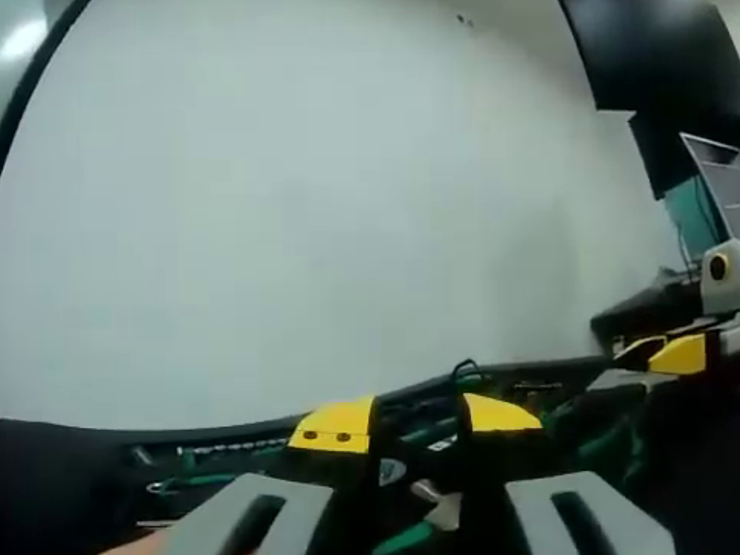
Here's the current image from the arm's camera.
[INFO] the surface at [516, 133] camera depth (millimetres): 1063
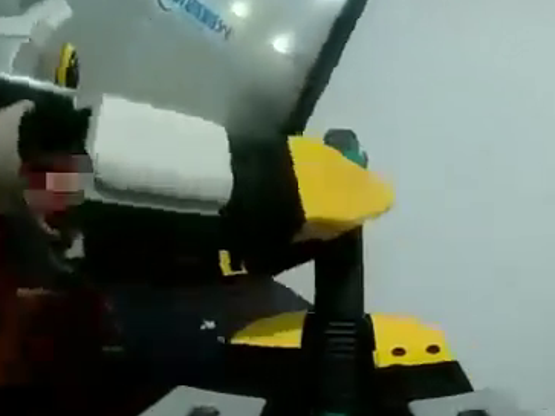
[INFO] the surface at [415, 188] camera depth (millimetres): 651
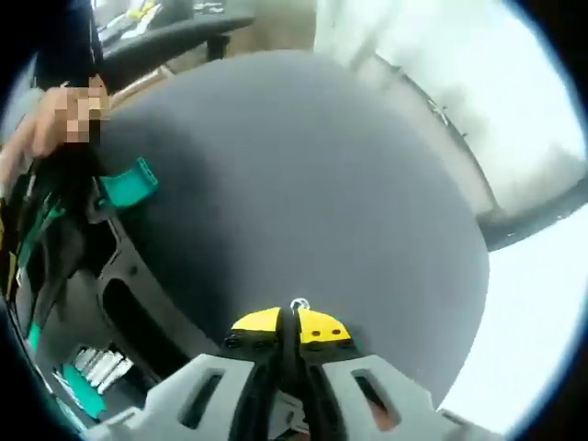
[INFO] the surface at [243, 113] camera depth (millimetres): 180
